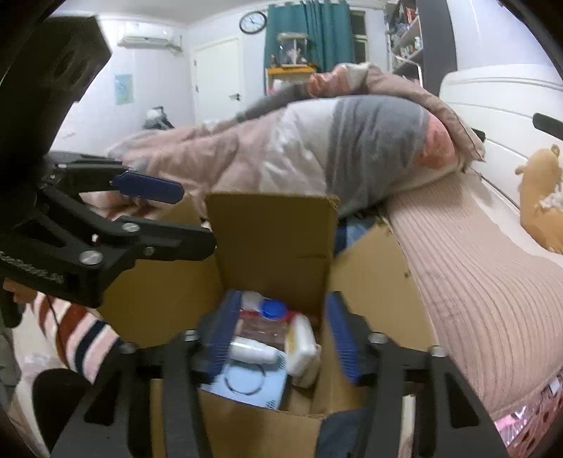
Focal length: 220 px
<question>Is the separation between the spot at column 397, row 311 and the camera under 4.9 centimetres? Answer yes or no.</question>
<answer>no</answer>
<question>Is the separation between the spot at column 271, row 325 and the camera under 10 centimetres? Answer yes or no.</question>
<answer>no</answer>
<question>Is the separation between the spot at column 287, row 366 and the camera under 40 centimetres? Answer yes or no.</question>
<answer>yes</answer>
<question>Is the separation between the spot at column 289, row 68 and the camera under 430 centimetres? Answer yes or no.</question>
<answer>yes</answer>
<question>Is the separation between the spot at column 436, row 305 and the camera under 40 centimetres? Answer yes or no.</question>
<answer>yes</answer>
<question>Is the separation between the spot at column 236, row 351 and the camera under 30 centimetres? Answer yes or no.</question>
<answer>yes</answer>
